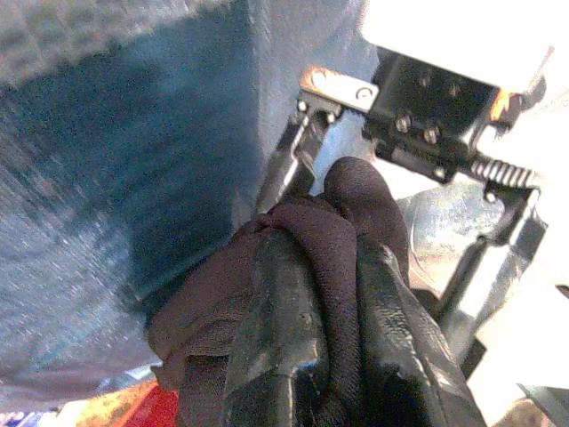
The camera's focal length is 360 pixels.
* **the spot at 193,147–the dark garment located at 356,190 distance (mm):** 104
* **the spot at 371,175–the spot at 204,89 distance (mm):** 88
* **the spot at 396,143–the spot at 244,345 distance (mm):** 98
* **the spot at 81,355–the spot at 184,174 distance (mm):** 179
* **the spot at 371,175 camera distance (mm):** 125
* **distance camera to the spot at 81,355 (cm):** 28
